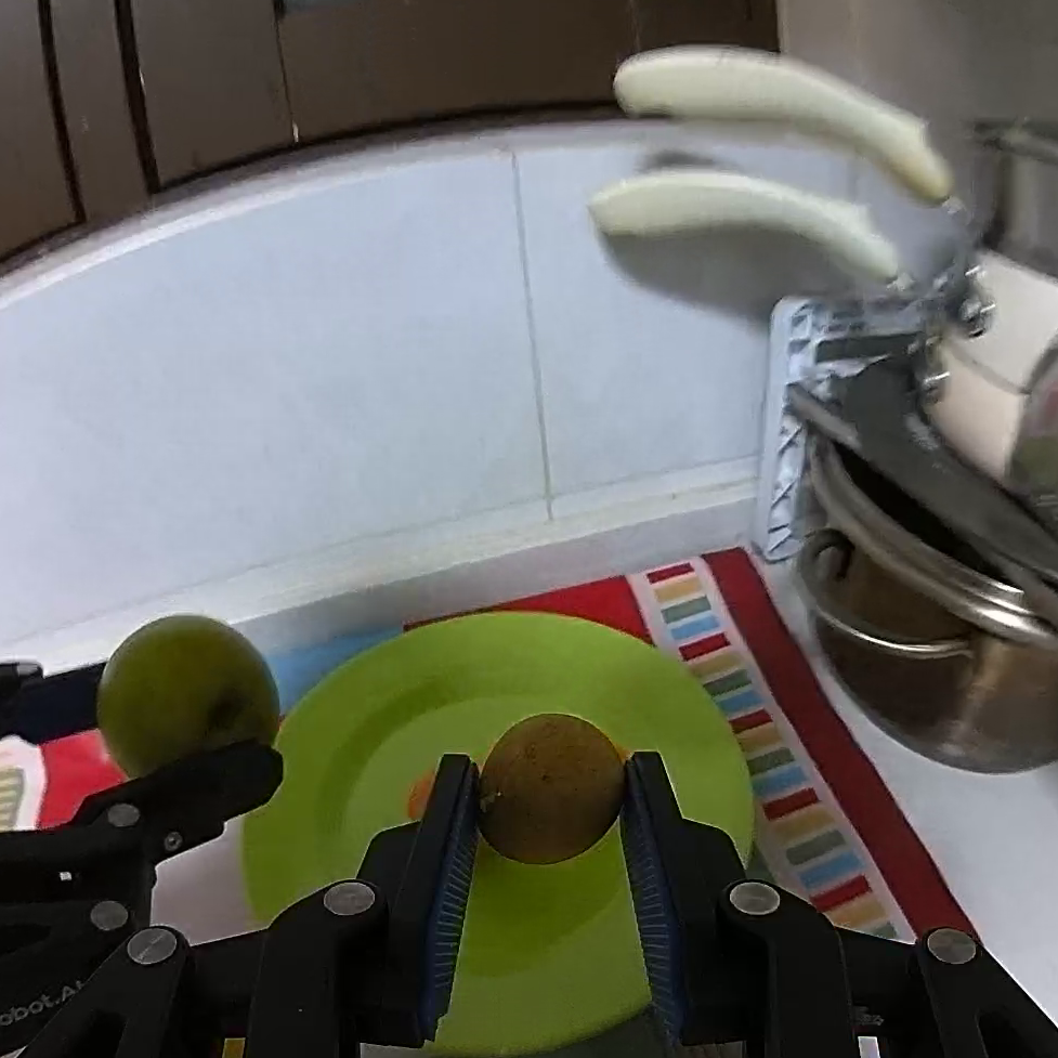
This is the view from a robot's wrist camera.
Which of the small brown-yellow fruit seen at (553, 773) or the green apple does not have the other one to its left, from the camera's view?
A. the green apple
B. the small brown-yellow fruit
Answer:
A
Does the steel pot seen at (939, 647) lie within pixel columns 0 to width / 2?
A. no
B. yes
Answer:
A
